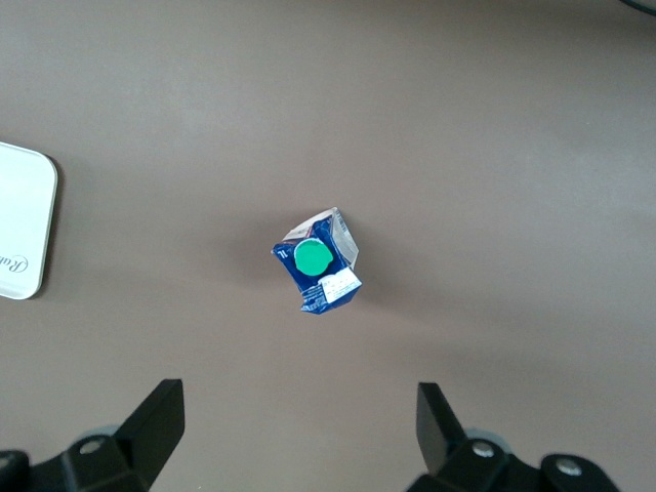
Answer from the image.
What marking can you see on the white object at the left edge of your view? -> It has small grey lettering and a round logo near its lower end.
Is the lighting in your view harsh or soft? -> The lighting is soft, leaving only faint, blurry shadows on the surface.
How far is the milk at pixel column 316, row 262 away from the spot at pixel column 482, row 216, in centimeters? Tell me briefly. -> Approximately 28.9 cm.
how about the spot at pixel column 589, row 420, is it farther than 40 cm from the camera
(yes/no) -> Yes.
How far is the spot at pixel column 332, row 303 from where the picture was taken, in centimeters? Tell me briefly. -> That's 37.4 cm.
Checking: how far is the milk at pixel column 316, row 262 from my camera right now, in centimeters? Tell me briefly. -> About 36.1 cm.
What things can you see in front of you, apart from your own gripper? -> a small blue and white carton with a green cap, a white rounded-corner object, a plain greyish surface, part of a dark curved object
